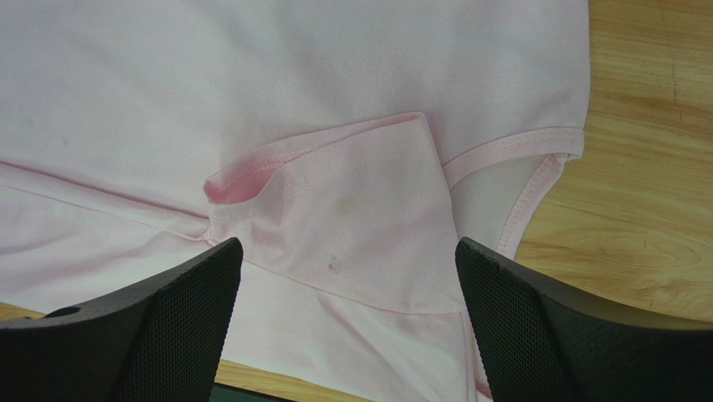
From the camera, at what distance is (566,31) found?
0.19 metres

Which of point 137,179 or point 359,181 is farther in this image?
point 137,179

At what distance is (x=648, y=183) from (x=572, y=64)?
0.268 ft

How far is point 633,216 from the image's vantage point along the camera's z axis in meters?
0.21

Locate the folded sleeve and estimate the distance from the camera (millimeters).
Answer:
[335, 217], 238 millimeters

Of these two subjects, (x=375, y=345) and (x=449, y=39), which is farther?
(x=375, y=345)

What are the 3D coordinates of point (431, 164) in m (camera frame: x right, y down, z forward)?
(0.048, -0.021, 0.219)

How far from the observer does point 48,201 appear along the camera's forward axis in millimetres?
267

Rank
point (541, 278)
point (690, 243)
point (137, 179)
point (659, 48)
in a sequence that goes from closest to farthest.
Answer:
point (541, 278)
point (659, 48)
point (690, 243)
point (137, 179)

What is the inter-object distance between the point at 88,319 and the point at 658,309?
0.949 ft

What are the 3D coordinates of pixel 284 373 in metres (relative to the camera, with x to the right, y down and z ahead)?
(-0.052, 0.135, 0.278)

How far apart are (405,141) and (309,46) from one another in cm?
8.0

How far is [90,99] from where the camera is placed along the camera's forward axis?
0.24 metres

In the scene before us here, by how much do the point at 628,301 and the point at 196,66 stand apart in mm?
307

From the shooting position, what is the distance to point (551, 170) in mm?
210

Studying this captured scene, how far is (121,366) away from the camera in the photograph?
0.07 meters

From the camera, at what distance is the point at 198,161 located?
241 mm

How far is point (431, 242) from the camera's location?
23.2 centimetres
